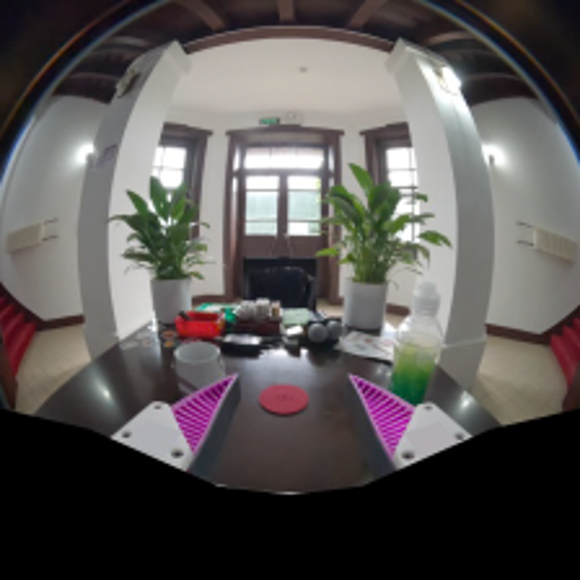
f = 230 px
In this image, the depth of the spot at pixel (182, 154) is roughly 304.6 cm.
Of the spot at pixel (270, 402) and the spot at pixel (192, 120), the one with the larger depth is the spot at pixel (192, 120).
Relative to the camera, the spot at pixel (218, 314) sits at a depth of 68.1 cm.
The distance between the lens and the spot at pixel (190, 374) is 32.1 cm.
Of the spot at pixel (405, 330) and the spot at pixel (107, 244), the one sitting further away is the spot at pixel (107, 244).
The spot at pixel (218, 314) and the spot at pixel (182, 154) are 375.6 cm apart.
